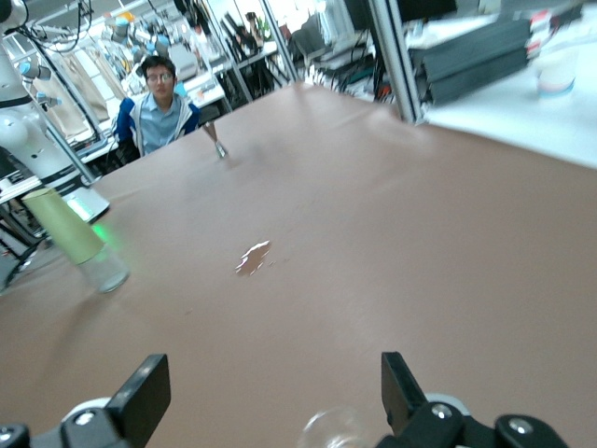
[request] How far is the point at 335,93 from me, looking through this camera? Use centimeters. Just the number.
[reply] 136.0
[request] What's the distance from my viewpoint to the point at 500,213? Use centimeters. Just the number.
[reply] 49.4
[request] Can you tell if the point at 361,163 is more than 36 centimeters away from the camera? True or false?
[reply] true
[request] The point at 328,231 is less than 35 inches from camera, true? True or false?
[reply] true
